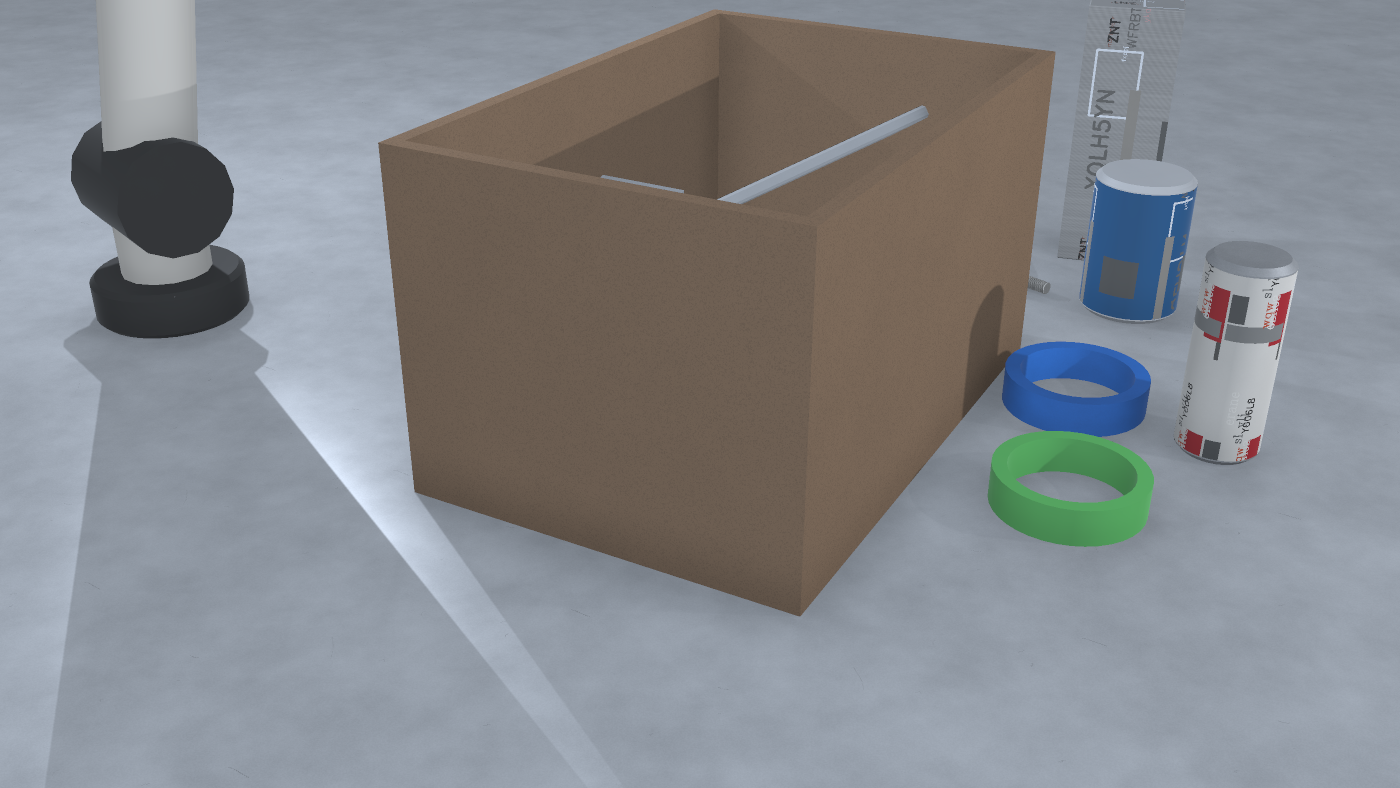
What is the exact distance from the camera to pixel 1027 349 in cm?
99.1

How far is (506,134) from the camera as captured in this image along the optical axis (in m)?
0.847

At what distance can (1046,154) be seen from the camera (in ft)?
4.797

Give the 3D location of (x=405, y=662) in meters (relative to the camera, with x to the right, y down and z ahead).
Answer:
(-0.149, 0.136, 0.717)

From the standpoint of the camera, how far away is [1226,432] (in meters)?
0.882

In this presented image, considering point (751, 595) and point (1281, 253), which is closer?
point (751, 595)

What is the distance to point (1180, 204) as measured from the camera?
3.424 feet

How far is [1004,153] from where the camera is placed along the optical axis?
89.5cm

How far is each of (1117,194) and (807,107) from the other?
0.239 metres

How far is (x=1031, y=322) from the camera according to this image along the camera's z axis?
109.0cm

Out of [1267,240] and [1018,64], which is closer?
[1018,64]

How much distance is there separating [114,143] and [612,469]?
49.6 centimetres

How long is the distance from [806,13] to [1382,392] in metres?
1.234

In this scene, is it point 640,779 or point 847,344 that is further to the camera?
point 847,344

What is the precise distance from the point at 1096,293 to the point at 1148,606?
0.386m

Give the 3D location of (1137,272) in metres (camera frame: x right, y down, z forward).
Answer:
(0.329, -0.091, 1.065)

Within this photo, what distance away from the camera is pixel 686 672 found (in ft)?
2.333
